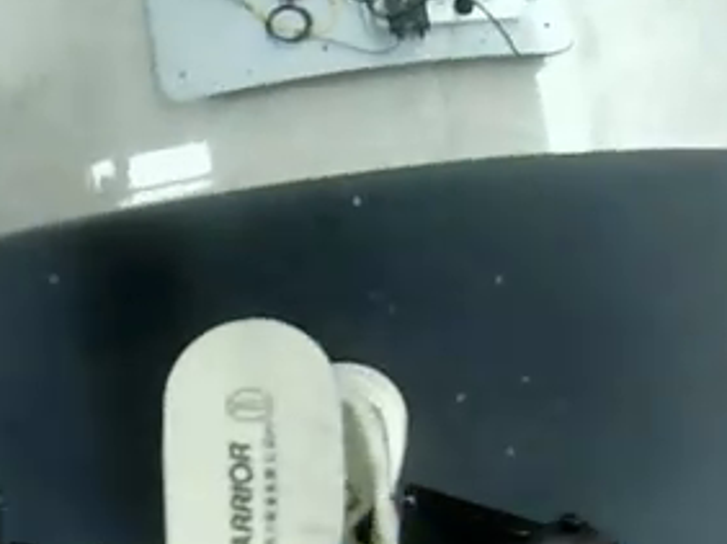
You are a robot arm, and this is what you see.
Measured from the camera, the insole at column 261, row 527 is 18.3 centimeters away.
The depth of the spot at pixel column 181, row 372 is 18.3 centimeters.
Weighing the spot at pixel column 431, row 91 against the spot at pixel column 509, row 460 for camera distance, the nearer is the spot at pixel column 509, row 460.
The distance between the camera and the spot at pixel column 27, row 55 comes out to 103.9 centimeters.
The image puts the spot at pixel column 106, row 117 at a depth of 104.7 centimeters.
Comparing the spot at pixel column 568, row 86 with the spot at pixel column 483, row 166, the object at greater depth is the spot at pixel column 568, row 86.
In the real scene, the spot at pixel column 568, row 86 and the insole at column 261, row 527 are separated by 99.7 centimeters, point to point.
